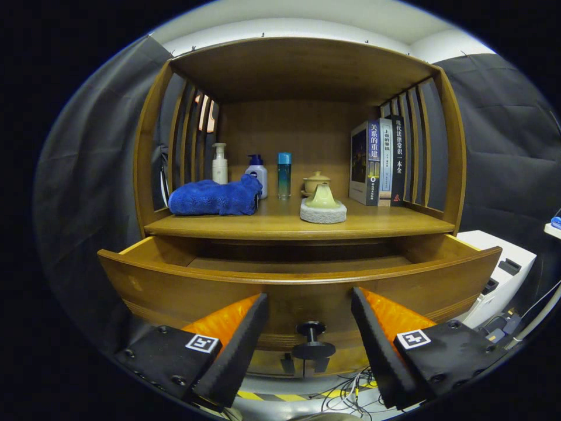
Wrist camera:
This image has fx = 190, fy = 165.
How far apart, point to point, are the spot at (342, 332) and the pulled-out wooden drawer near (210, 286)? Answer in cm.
13.0 centimetres

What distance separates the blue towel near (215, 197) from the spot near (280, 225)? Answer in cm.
13.2 centimetres

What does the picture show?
A gripper with two dark fingers is in front of a brown cabinet with an open drawer and a shelf holding a folded blue cloth, bottles, books and a small pale bell-shaped object.

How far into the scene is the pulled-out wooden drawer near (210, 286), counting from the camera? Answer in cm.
14.3 centimetres

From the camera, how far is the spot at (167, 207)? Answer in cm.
35.6 centimetres

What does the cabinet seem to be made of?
It seems to be made of wood.

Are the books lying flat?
No, they're standing upright.

